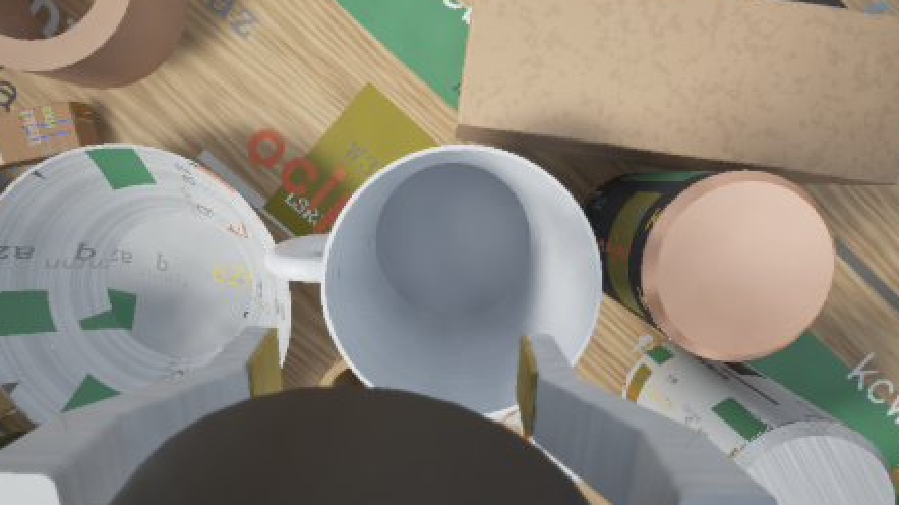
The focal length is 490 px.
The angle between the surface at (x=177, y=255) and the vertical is 90 degrees.
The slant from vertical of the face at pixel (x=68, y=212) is 38 degrees.
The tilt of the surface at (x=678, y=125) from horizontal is 0 degrees.
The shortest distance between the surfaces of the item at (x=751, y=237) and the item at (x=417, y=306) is 2.2 centimeters.
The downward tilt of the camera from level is 81 degrees.
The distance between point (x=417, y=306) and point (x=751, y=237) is 17.6 centimeters.
